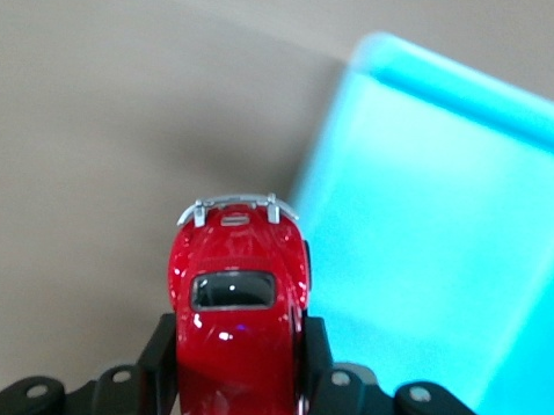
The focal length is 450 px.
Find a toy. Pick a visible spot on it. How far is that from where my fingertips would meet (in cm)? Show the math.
Where the fingertips would meet: pixel (245, 342), depth ~ 16.4 cm
Toy: pixel (240, 270), depth ~ 13.4 cm
Forward = object depth - fingertip depth = 13.4 - 16.4 = -3.0 cm
Right of the fingertips ~ 0.0 cm
Down from the fingertips ~ -3.2 cm
Distance = sqrt(forward**2 + right**2 + down**2) = sqrt((-3.0)**2 + 0.0**2 + (-3.2)**2) = 4.4 cm
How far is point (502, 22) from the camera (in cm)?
32.3
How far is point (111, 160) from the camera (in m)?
0.338
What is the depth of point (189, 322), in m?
0.130
